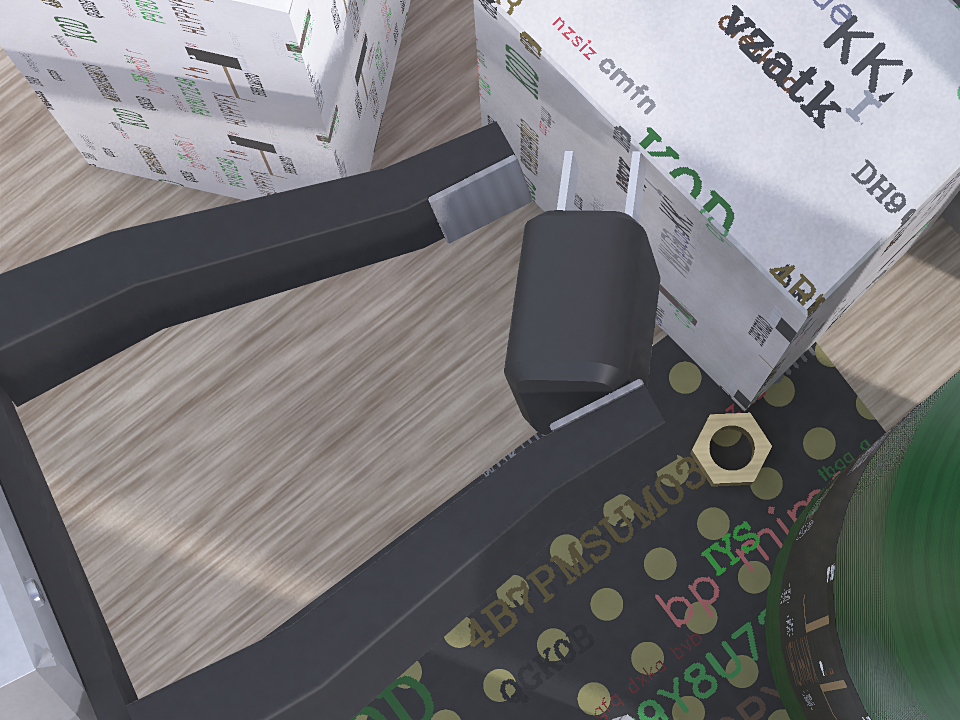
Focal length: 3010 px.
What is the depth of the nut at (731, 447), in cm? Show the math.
True span ≈ 1.9 cm
Endpoints: (713, 485), (748, 413)
Apparent span = √((748 - 713)² + (485 - 413)²) = 80 px
Distance from the camera = focal length × true span / apparent span = 3010 × 1.9 / 80 = 71.5 cm
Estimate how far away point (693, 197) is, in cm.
55.1
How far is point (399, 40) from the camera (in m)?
0.71
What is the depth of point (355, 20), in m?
0.61
